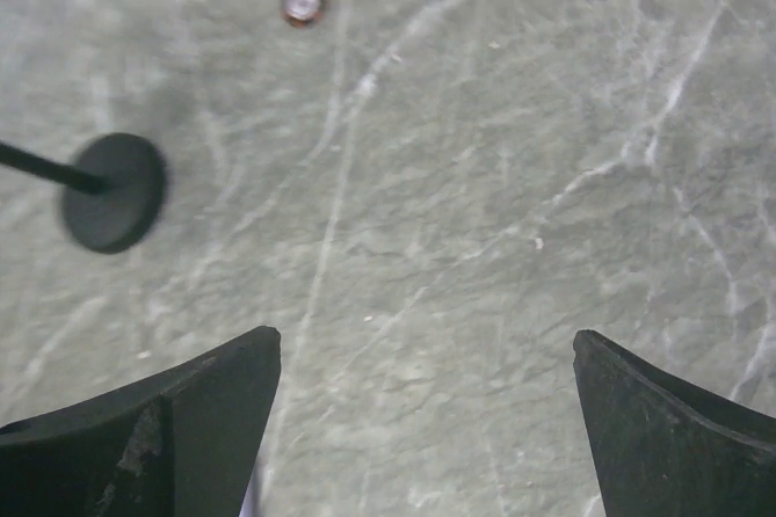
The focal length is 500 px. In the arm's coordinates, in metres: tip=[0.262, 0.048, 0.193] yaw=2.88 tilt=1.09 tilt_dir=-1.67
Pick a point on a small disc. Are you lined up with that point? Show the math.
Small disc: pixel (108, 219)
Spot straight below the gripper: (523, 358)
Error right in the image ~ -0.342 m
Error up in the image ~ 0.118 m
Image right, in the arm's axes = (cos(yaw), sin(yaw)) = (cos(2.88), sin(2.88)) = (-0.966, 0.259)
Image up, in the arm's axes = (-sin(yaw), cos(yaw)) = (-0.259, -0.966)
Move = error right * image right + error up * image up = -0.342 * (-0.966, 0.259) + 0.118 * (-0.259, -0.966) = (0.300, -0.203) m
New position = tip + move = (0.262, 0.048) + (0.300, -0.203) = (0.562, -0.155) m
Length of the move = sqrt(0.300**2 + (-0.203)**2) = 0.362 m
Lined up (within 0.02 m)? 0.362 >= 0.02, so no
